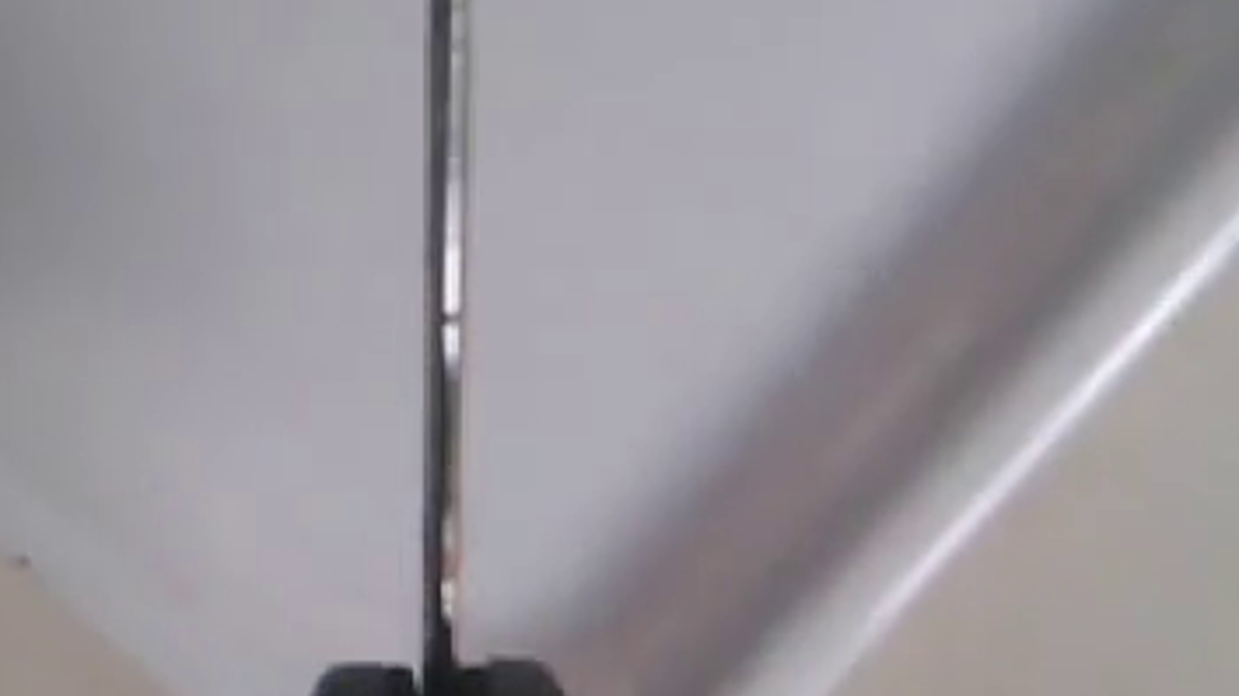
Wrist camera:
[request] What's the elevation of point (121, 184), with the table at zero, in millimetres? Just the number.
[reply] 0
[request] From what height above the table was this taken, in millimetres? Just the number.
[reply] 156
